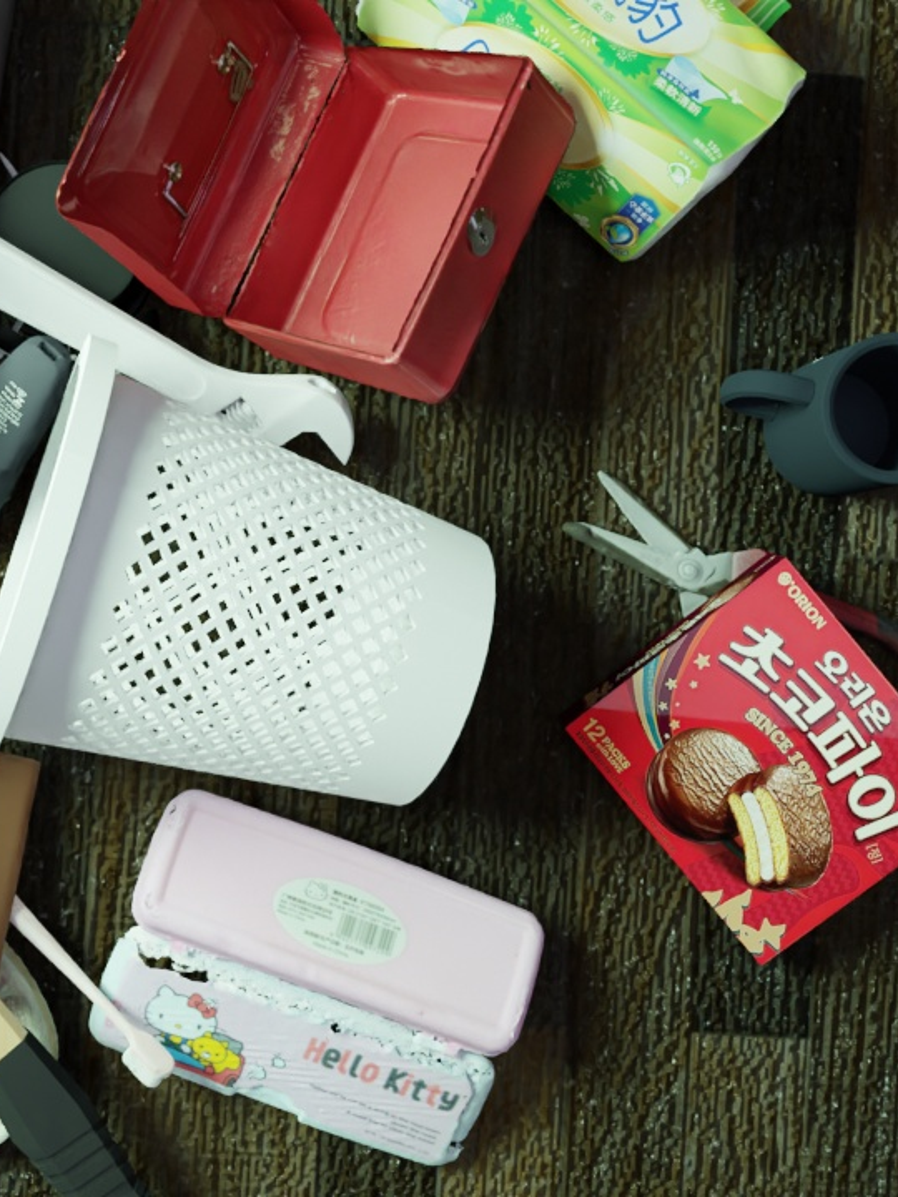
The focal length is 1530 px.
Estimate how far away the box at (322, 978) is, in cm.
75.1
